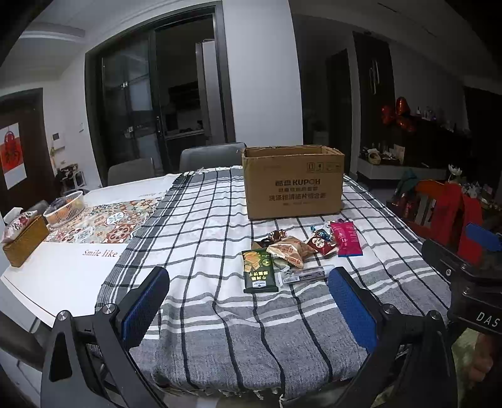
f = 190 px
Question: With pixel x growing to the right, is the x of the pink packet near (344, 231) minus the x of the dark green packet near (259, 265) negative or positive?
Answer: positive

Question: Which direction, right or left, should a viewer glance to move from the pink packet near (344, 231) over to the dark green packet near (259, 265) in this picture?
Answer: left

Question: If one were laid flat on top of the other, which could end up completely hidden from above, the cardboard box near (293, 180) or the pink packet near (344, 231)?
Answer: the pink packet

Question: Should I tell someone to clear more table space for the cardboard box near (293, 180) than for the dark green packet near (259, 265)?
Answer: yes

